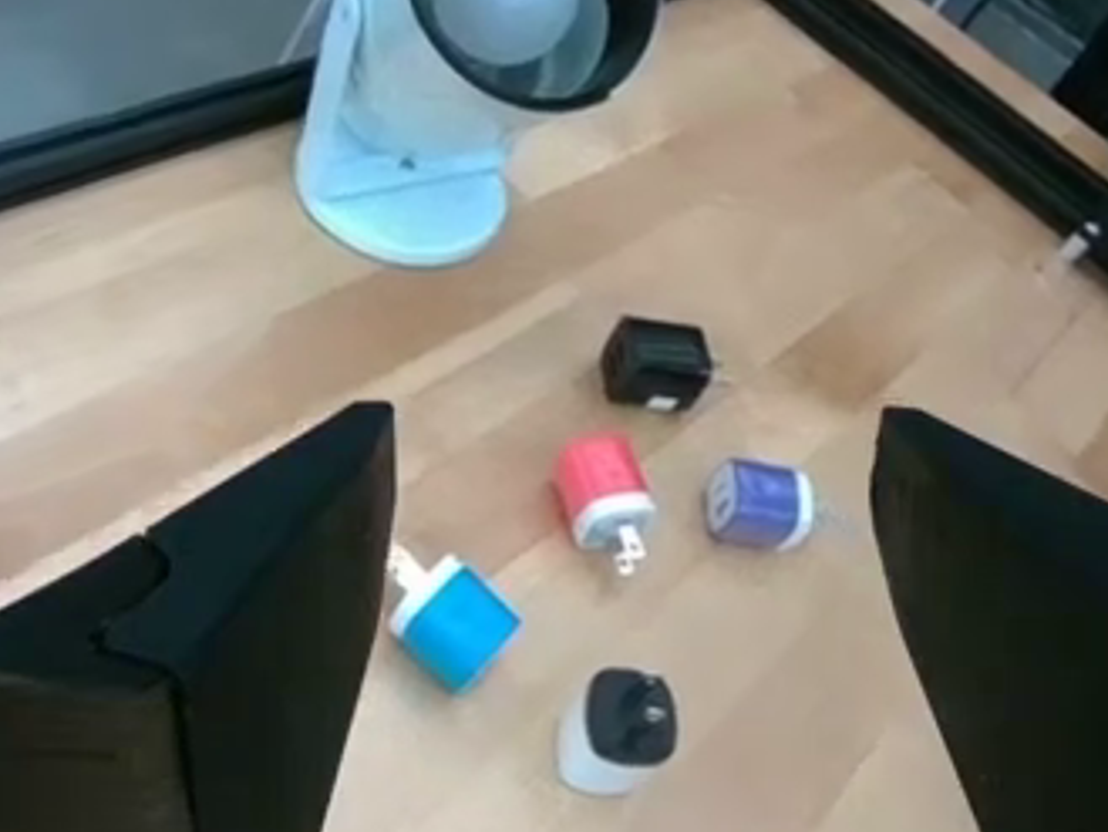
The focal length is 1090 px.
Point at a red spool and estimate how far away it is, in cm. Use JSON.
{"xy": [604, 480], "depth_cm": 42.7}
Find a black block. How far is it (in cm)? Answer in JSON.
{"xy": [655, 358], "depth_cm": 48.1}
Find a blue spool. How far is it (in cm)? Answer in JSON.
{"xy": [456, 624], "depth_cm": 36.1}
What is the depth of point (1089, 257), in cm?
73.9
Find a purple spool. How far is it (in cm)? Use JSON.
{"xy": [762, 506], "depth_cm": 44.9}
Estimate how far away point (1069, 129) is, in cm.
84.6
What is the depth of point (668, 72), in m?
0.71
